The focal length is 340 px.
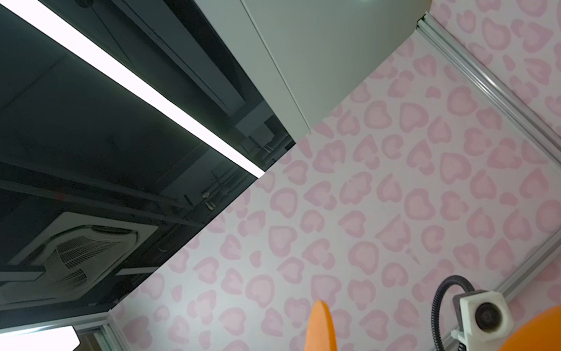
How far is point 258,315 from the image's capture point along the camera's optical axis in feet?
2.580

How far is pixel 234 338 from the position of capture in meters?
0.789

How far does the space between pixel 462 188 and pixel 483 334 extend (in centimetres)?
53.9

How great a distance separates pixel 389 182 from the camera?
764 millimetres

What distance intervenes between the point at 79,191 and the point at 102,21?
107.5 centimetres

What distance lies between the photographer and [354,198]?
78.2 centimetres

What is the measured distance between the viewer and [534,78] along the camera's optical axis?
0.612 meters

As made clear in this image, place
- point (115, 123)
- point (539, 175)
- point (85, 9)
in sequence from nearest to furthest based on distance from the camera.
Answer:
1. point (539, 175)
2. point (85, 9)
3. point (115, 123)

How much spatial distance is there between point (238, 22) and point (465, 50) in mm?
1505

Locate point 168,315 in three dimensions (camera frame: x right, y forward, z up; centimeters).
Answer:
(-25.5, 84.2, -31.2)

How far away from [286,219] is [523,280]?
533mm

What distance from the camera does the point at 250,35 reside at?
2.110m

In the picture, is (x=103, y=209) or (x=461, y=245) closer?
(x=461, y=245)

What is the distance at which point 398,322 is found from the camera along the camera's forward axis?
69.4cm

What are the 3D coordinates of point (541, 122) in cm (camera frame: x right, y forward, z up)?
(57.6, 65.7, 11.0)

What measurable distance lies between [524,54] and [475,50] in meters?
0.128

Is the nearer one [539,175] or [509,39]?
[509,39]

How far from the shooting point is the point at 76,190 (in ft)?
8.418

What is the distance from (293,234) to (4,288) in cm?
257.6

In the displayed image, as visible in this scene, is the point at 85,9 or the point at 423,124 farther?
the point at 85,9

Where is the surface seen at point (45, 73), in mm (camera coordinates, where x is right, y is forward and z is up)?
(-1484, 2472, 615)

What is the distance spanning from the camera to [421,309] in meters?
0.685

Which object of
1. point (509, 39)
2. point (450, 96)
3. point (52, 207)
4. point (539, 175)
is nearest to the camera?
point (509, 39)
